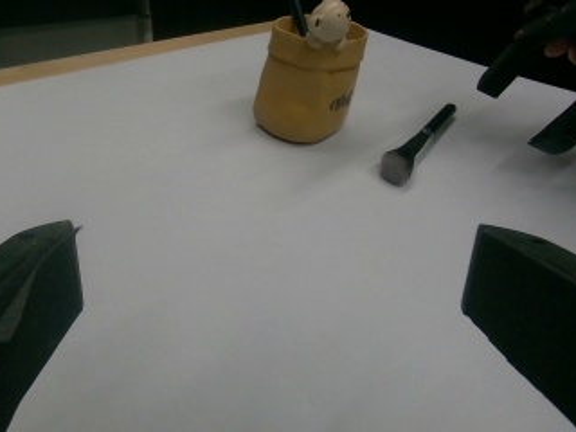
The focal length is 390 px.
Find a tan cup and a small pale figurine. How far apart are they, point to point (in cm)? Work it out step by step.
Tan cup: at (306, 81), depth ~ 28.2 cm
Small pale figurine: at (328, 22), depth ~ 24.8 cm
Offset across the image ~ 2.8 cm
Depth offset = 28.2 - 24.8 = 3.4 cm
Total distance = sqrt(offset across the image**2 + depth offset**2) = sqrt(2.8**2 + 3.4**2) = 4.4 cm
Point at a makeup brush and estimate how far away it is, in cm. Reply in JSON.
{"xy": [398, 162], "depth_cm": 27.4}
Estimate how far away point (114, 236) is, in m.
0.22
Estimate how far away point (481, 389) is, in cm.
16.8
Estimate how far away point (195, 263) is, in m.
0.21
